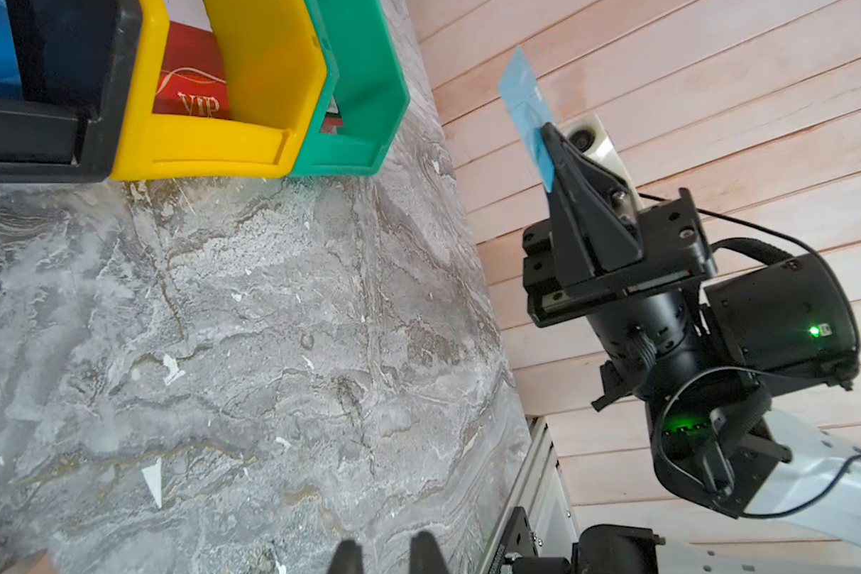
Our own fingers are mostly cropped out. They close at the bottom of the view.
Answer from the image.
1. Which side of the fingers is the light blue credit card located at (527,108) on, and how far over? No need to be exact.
Something like 0.08 m to the right.
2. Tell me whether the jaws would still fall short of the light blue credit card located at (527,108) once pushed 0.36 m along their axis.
No.
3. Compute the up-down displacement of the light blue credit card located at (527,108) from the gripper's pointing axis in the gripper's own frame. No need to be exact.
It's 0.05 m up.
